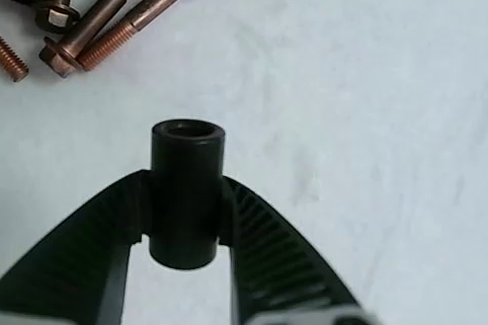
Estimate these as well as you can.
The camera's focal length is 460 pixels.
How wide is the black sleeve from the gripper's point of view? Around 21 mm.
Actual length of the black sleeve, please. Around 44 mm.
